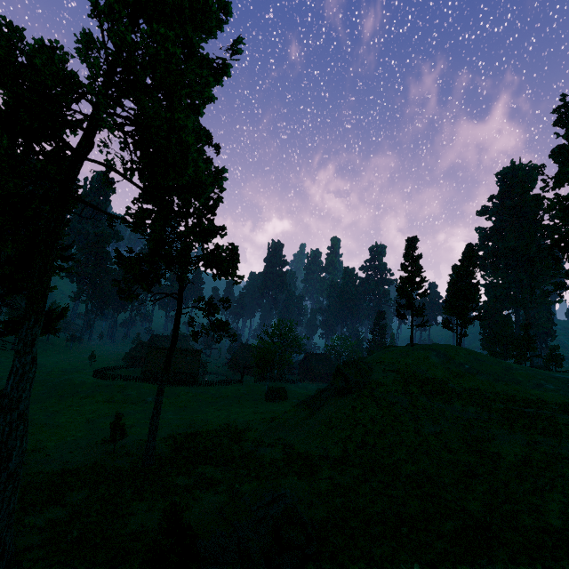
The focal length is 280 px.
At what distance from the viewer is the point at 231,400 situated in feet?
169

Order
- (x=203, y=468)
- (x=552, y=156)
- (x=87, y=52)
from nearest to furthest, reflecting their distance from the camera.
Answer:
1. (x=87, y=52)
2. (x=203, y=468)
3. (x=552, y=156)

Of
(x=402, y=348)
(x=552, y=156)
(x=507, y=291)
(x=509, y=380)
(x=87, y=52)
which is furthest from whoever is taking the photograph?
(x=507, y=291)

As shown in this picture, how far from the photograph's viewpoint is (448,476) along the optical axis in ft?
55.4

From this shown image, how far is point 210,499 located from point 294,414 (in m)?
15.0

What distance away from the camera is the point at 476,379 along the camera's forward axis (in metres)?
33.6

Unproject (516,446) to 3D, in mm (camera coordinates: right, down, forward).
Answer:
(15258, 10649, 18672)

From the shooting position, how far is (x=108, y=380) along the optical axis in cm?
5369

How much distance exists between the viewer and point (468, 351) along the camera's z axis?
40.0m

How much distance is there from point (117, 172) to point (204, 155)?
21.6 ft

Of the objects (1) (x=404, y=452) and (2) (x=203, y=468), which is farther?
(2) (x=203, y=468)

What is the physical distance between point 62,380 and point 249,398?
33500 millimetres

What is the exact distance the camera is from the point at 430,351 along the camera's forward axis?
38.8m

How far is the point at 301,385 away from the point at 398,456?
195ft

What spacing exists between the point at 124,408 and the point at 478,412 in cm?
4493

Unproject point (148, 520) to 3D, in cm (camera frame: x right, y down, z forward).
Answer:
(-742, 1291, 1556)

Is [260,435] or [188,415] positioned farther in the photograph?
[188,415]

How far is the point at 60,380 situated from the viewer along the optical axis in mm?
51156

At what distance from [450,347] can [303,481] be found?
32.2 metres

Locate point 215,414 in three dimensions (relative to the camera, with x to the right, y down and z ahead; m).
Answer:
(-9.88, 18.68, 40.81)

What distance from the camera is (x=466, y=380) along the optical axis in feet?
110

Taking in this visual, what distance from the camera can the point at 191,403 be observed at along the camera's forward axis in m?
49.0

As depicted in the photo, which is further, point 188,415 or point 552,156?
point 552,156
